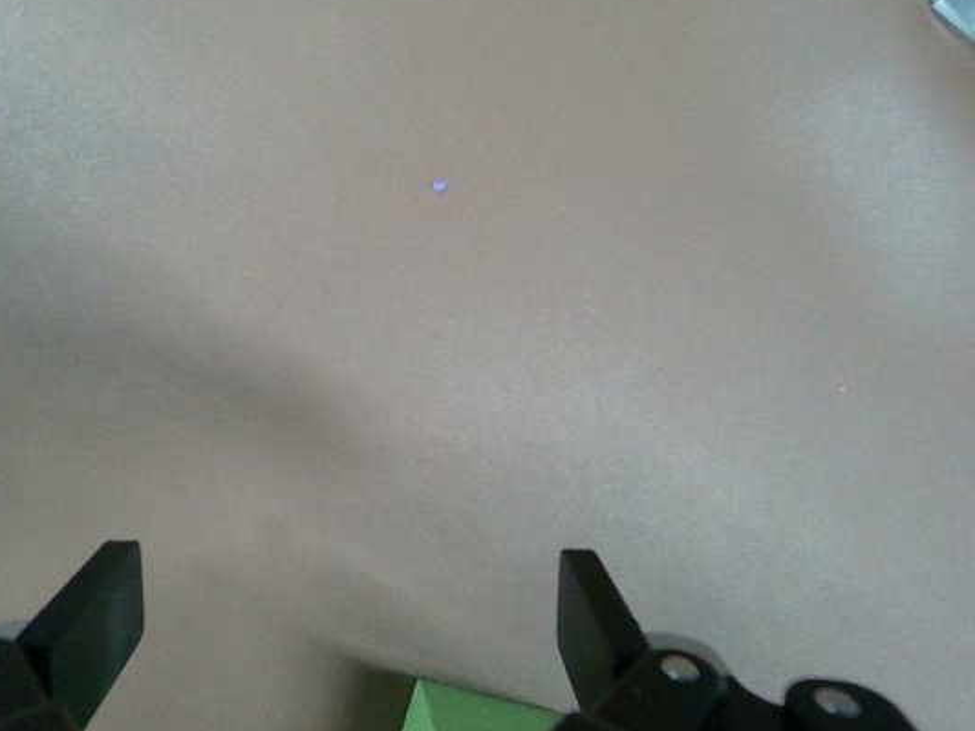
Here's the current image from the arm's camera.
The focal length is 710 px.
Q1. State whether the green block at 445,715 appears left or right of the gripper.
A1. Right, that's it.

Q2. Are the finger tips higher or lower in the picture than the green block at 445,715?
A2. The finger tips are higher in the picture.

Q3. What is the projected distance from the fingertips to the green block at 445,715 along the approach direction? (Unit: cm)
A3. 6.0 cm along the approach axis.

